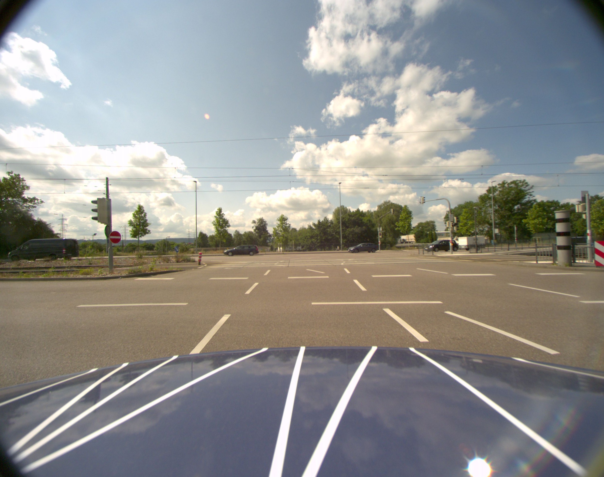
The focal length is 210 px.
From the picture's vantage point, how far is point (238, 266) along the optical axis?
43.8 feet

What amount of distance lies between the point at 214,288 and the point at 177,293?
3.63 ft

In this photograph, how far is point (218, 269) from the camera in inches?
480

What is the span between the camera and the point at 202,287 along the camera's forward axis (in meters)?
7.43

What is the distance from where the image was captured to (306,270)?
10981 mm

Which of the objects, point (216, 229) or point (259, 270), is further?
point (216, 229)

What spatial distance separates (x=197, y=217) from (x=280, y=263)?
26550mm

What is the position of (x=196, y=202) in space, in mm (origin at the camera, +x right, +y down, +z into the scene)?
(-17871, -6462, 35610)

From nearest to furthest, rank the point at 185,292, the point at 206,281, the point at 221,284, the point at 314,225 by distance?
the point at 185,292 < the point at 221,284 < the point at 206,281 < the point at 314,225

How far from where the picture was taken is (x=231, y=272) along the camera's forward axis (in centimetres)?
1084

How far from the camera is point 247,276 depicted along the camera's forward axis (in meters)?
9.53

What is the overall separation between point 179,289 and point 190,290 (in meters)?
0.49

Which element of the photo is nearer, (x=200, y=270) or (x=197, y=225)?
(x=200, y=270)

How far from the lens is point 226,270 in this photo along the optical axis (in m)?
11.8

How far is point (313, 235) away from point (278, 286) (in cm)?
6489

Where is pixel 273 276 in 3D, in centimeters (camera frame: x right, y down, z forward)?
(-133, 157, 948)

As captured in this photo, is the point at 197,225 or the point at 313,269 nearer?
the point at 313,269

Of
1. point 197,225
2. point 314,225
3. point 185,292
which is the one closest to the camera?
point 185,292

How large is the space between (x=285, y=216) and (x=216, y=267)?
86.3 ft

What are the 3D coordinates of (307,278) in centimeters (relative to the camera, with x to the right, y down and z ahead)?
(17, 152, 862)

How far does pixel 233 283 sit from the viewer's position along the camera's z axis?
7960 mm

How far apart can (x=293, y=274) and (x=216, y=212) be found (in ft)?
104

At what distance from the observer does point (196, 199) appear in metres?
35.6
